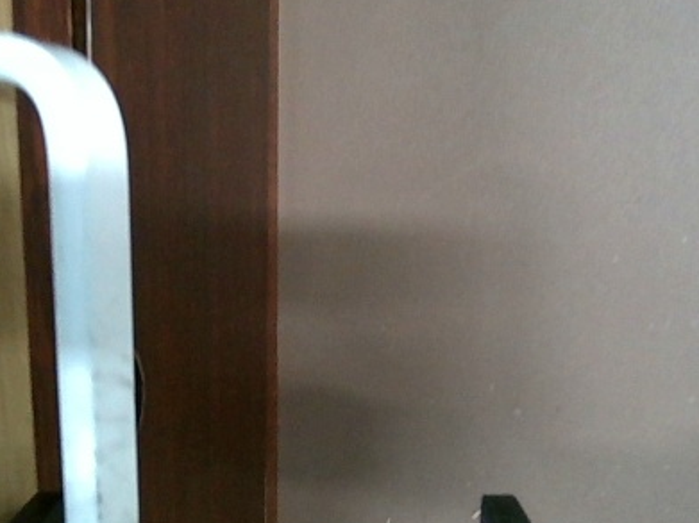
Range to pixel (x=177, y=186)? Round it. 8 inches.
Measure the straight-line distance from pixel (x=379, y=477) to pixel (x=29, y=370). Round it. 6 inches.
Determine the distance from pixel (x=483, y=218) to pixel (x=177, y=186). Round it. 4 inches.
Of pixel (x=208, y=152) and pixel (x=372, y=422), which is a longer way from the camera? Pixel (x=372, y=422).
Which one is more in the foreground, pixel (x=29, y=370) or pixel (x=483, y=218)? Pixel (x=29, y=370).
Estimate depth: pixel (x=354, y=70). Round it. 10 inches.
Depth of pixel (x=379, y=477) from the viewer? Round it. 11 inches.
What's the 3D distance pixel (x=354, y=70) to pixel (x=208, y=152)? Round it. 3 inches.
